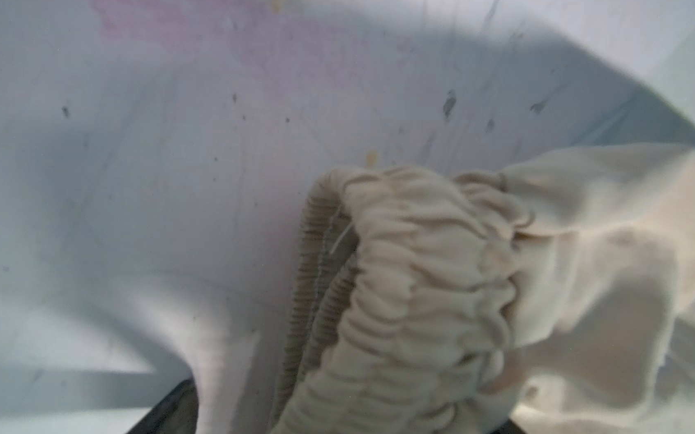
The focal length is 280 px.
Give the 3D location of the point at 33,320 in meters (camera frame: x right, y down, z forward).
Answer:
(-0.087, 0.027, 0.067)

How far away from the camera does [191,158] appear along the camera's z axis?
7.5 centimetres

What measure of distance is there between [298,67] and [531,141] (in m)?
0.10

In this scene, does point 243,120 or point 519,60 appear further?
point 519,60

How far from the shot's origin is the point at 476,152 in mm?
114

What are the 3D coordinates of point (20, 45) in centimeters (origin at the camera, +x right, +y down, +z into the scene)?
(-7.3, -3.6, 5.7)

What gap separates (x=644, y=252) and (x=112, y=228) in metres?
0.15

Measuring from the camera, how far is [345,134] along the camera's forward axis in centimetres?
9.1

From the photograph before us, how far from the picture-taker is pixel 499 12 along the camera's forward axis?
0.10 metres

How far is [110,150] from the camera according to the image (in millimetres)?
67

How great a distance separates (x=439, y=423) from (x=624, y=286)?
7.2 cm

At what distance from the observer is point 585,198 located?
76mm

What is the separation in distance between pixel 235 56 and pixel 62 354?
0.310ft

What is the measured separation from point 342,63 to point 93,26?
0.06 metres

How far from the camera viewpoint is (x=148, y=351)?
0.265 ft

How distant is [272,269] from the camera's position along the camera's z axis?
9.1 cm

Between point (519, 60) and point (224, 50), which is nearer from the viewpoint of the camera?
point (224, 50)

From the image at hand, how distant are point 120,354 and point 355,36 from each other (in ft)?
0.38

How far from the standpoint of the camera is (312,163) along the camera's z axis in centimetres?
8.9

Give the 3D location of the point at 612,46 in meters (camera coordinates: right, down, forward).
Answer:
(0.106, -0.064, 0.127)
